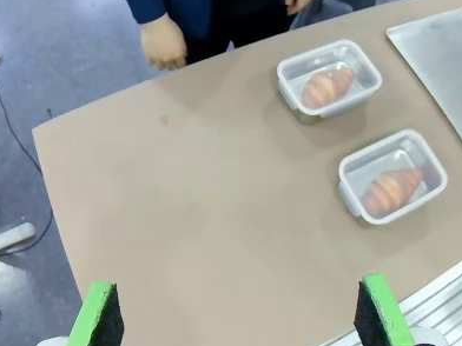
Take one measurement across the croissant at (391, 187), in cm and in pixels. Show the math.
Actual span ≈ 6.8 cm
Opposite edges: (382, 173), (403, 205)
Span in the image = sqrt((403 - 382)^2 + (205 - 173)^2) = 38 px
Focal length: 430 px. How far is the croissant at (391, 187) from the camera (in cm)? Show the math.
Depth = focal length * actual span / span in the image = 430 * 6.8 / 38 = 76.9 cm
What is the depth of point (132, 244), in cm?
71.8
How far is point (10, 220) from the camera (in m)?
1.65
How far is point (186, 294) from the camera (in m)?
0.69
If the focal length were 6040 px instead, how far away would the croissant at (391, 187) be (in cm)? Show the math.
Depth = focal length * actual span / span in the image = 6040 * 6.8 / 38 = 1080.8 cm
